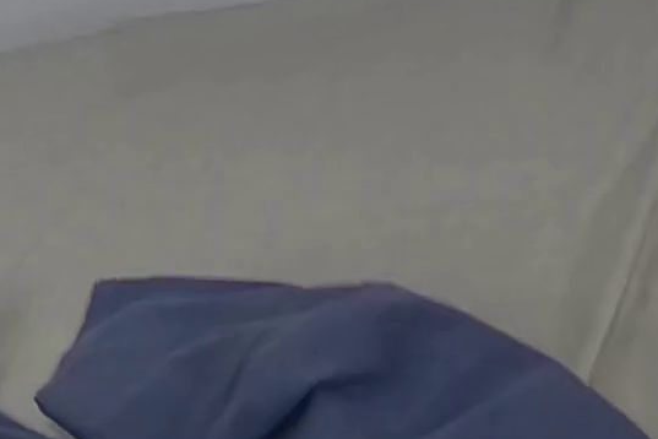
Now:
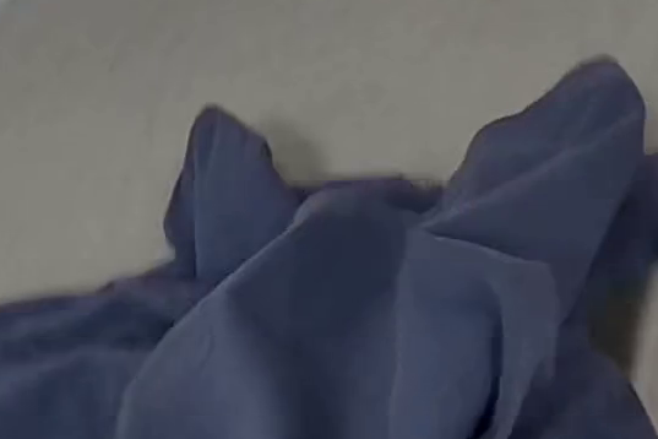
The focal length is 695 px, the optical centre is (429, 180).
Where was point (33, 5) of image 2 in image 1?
[182, 22]
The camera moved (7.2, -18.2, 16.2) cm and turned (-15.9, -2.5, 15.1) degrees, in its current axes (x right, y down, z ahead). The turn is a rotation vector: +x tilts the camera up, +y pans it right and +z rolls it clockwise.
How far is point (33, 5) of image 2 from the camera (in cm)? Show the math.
In image 1: (182, 22)
Lens distortion: too large to triangulate
Depth ≈ 74.9 cm
